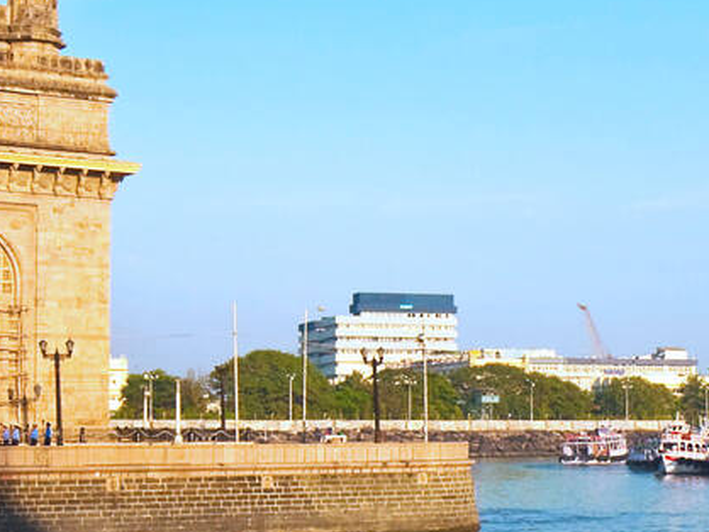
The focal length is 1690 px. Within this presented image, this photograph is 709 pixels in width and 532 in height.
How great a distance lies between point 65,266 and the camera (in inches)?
2704

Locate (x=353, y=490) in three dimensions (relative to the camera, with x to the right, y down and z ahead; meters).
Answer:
(-0.05, 8.64, 65.16)

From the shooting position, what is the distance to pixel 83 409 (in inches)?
2723

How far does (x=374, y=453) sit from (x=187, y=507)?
28.8ft

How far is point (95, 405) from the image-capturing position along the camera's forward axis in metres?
69.4

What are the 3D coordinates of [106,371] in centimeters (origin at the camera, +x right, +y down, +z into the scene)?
(-1042, 444, 7047)

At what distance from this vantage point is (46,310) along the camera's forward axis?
68.3m

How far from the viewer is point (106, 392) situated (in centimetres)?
6993

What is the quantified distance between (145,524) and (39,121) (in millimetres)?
18253

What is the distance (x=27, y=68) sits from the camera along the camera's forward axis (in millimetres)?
68785

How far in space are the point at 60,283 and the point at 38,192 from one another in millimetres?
3850

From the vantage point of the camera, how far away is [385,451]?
220 feet

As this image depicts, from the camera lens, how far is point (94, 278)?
69.4m

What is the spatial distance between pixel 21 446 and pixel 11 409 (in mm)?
9885

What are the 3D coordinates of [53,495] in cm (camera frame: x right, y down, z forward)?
(-1044, 796, 5830)

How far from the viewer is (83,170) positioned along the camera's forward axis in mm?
68545

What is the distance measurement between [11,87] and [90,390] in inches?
507
